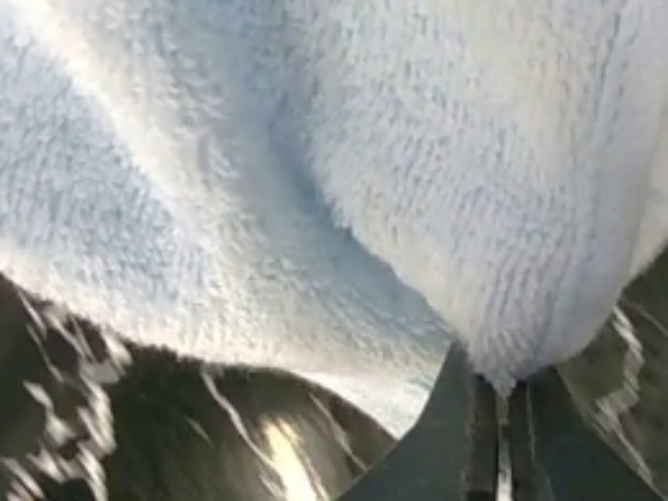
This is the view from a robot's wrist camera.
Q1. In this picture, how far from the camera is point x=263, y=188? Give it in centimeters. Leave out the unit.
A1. 14.3

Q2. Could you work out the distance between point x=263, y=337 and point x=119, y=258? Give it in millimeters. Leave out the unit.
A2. 24

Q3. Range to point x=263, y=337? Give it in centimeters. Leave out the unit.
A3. 14.9

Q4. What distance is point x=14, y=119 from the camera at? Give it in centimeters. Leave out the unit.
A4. 15.6

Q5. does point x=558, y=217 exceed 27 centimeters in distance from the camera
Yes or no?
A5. no

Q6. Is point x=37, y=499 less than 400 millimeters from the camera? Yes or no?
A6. yes

